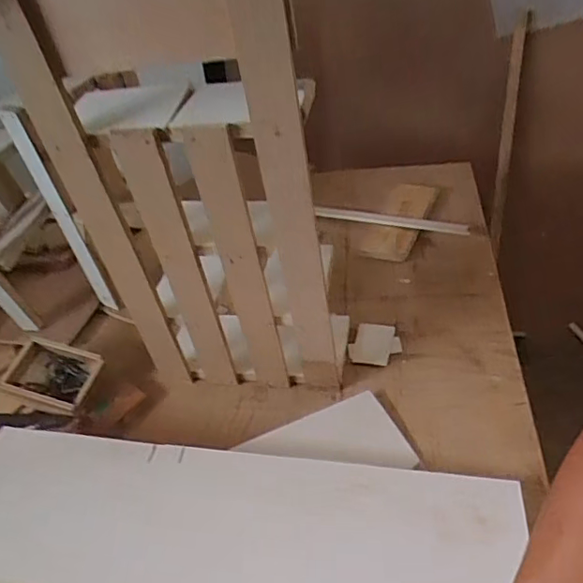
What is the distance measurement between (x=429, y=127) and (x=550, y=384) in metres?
0.918

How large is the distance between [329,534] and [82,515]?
273 millimetres

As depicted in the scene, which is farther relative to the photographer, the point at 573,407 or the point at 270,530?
the point at 573,407

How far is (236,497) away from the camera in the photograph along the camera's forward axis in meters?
0.624

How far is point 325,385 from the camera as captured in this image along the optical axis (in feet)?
2.568

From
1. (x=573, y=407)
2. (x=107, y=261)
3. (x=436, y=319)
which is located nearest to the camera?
(x=107, y=261)

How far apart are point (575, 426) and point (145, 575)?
1.453 m

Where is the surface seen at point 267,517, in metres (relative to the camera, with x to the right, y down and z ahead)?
(-0.026, 0.248, 0.601)

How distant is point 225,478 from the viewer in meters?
0.645

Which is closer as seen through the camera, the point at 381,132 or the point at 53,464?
the point at 53,464

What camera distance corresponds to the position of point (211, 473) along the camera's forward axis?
652 millimetres

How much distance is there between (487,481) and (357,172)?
2.464ft

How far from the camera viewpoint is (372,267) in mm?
972

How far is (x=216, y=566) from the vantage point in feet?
1.879

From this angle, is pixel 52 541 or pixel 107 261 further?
pixel 107 261

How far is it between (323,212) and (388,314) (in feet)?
0.948

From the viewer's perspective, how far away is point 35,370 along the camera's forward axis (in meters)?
0.852

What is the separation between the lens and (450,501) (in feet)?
1.973

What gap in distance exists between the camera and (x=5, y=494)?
1.973ft

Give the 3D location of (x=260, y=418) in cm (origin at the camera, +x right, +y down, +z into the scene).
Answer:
(-4.4, 17.9, 77.5)

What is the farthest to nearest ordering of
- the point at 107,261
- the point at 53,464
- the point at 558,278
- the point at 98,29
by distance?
1. the point at 558,278
2. the point at 107,261
3. the point at 53,464
4. the point at 98,29

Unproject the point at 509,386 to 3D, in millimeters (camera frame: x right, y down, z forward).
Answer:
(296, 129, 745)

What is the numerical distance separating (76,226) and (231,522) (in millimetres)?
530
